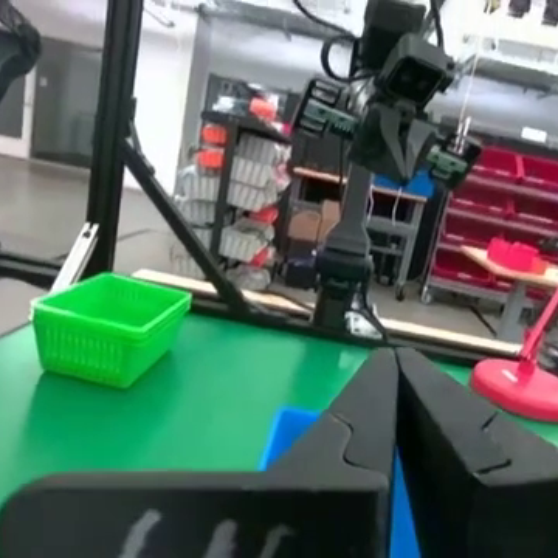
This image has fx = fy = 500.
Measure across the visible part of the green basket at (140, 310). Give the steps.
Actual span ~ 14.7 cm
Edge pixels: (34, 311), (171, 344)
Apparent span = sqrt((171 - 34)**2 + (344 - 311)**2) = 141 px
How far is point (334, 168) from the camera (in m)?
4.021
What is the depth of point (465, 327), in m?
3.719
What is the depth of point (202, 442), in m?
0.438
